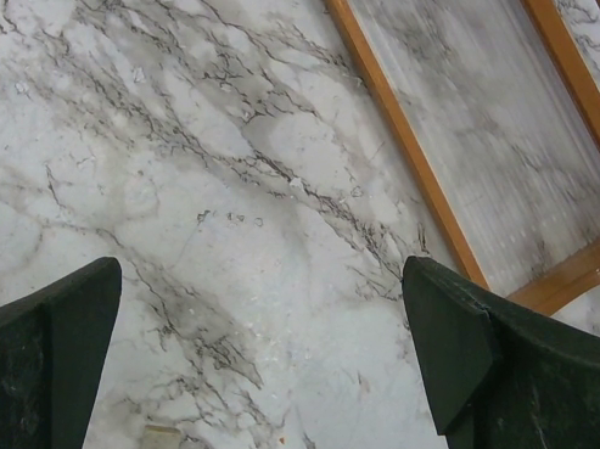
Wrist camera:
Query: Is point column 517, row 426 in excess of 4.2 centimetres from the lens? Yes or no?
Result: yes
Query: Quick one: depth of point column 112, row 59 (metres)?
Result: 0.294 metres.
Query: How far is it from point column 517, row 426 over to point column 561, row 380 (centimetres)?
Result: About 1.8 centimetres.
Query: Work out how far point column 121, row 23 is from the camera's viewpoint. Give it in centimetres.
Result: Its depth is about 29.9 centimetres.
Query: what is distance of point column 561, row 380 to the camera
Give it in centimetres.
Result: That's 7.1 centimetres.
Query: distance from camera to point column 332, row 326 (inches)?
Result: Close to 12.3 inches.
